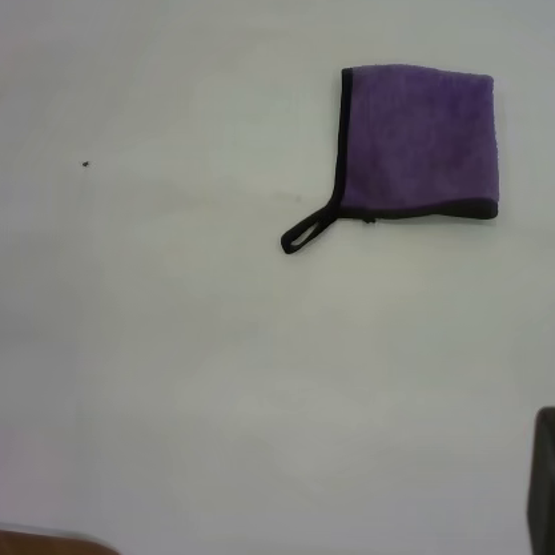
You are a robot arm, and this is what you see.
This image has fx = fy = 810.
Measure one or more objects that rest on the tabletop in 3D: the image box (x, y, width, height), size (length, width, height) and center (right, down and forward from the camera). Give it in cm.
- purple cloth: [281, 65, 218, 188], [14.4, 13.9, 2.1], [8.1, -8.5, 55.8] cm

